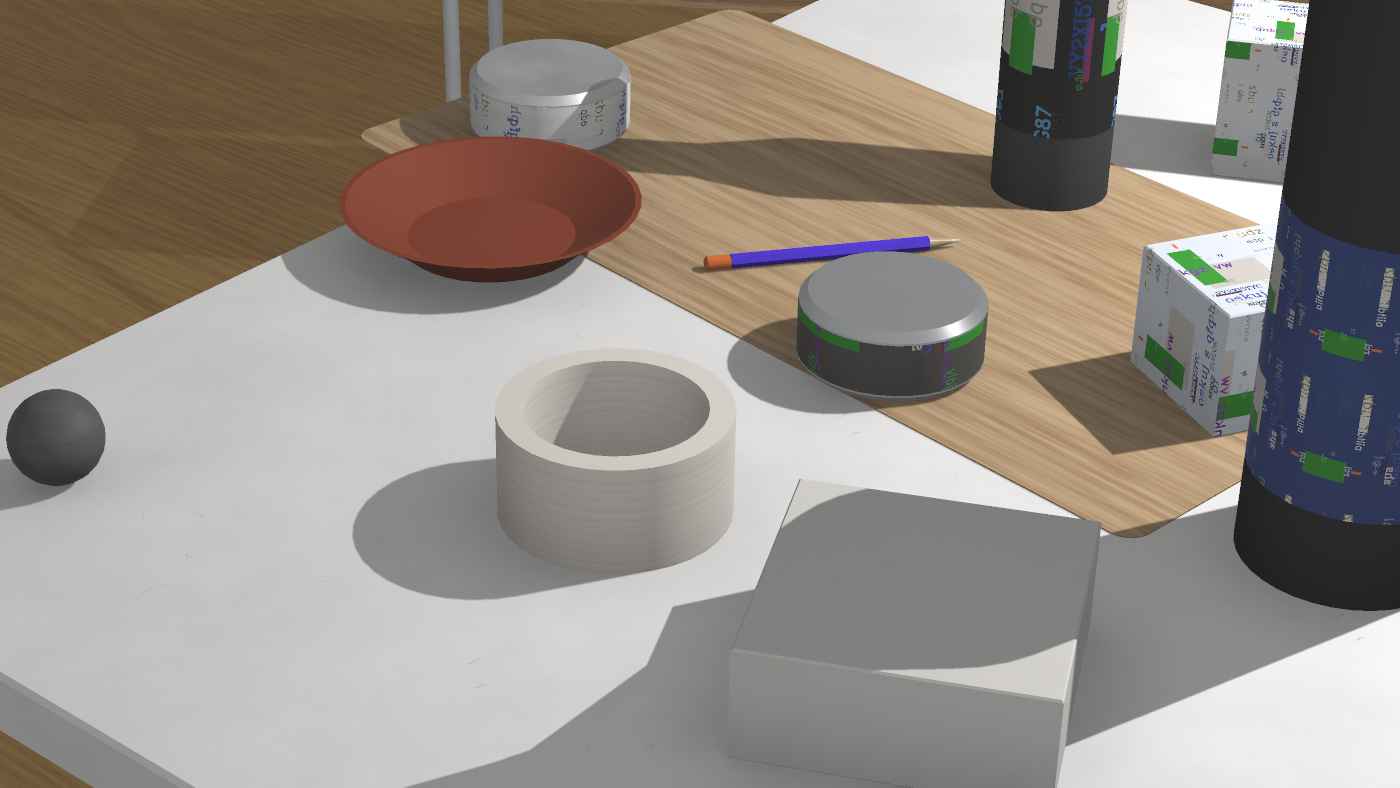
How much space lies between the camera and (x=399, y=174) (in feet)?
4.282

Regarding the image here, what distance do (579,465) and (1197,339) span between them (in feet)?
0.952

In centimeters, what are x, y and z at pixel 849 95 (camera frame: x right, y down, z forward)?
(8.2, -16.5, 144.2)

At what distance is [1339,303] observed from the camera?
3.155 feet

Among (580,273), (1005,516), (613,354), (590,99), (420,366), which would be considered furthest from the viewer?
(590,99)

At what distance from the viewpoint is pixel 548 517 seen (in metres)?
1.028

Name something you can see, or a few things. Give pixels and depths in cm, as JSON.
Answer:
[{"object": "pencil", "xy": [821, 252], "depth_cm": 126.5}, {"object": "plate", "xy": [490, 206], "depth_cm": 130.5}]

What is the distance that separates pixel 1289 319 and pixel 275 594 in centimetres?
40.3

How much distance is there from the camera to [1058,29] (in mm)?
1272

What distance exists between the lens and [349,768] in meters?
0.924

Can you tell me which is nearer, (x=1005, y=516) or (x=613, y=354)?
(x=1005, y=516)

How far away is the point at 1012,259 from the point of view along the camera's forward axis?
50.13 inches

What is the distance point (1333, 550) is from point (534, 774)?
12.74 inches

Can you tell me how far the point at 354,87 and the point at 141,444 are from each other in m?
2.670

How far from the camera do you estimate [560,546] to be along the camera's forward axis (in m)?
1.032

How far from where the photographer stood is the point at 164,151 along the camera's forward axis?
11.587 ft

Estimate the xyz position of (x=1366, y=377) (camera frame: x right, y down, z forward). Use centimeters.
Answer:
(24.7, -0.6, 97.0)

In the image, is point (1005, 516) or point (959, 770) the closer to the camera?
point (959, 770)
